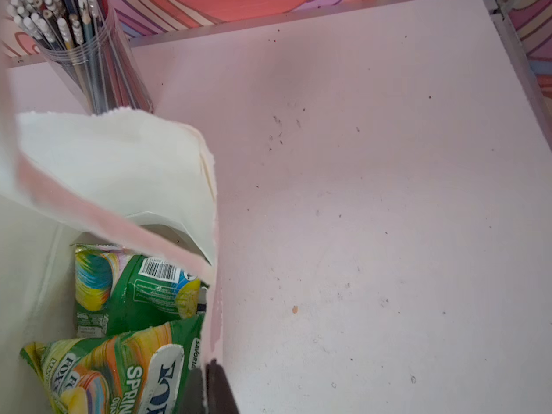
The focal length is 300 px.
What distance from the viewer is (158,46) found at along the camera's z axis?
428 millimetres

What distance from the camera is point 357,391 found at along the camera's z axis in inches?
12.82

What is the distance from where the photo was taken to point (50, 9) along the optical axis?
0.677 ft

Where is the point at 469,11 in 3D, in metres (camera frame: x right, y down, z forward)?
(0.251, -0.250, 0.491)

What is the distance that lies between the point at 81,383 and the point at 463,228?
410 millimetres

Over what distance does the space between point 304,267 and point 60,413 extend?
0.267 meters

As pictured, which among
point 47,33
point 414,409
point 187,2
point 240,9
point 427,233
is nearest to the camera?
point 47,33

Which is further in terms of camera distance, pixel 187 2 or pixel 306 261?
pixel 187 2

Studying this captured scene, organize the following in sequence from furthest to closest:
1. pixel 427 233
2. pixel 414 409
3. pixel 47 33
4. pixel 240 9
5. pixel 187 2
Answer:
pixel 240 9 > pixel 187 2 > pixel 427 233 > pixel 414 409 > pixel 47 33

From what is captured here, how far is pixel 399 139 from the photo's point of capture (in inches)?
16.55

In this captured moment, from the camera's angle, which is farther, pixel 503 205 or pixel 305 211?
pixel 503 205

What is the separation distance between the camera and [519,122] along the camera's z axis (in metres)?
0.444

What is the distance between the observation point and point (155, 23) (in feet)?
1.445

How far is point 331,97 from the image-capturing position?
0.429 meters

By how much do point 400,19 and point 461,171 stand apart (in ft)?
0.726

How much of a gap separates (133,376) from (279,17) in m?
0.488

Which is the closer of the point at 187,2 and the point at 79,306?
the point at 79,306

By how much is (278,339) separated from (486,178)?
0.299 metres

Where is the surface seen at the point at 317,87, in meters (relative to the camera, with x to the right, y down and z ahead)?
(0.049, -0.153, 0.432)

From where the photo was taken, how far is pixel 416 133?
1.396ft

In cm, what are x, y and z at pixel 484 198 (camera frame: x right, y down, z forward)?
(22.6, -0.8, 40.8)

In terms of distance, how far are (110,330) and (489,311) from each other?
38.3cm

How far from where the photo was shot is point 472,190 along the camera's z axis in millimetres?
410
